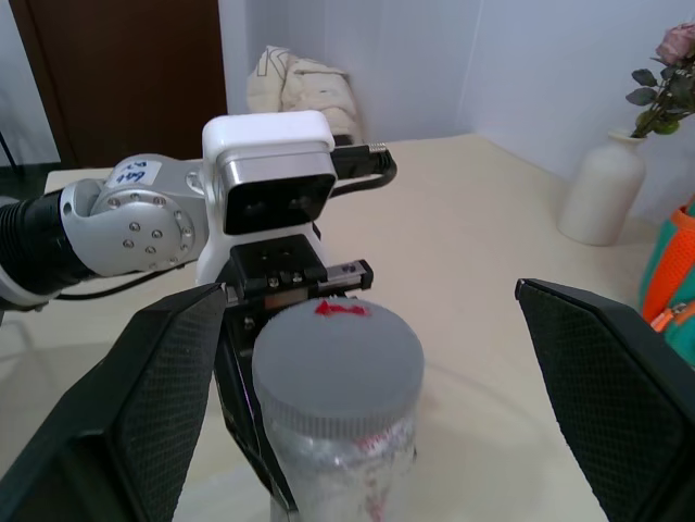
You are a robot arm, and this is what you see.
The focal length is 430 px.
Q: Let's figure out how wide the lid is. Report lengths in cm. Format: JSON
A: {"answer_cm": 4.6}
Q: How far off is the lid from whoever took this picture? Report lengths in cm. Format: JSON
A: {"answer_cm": 11.6}
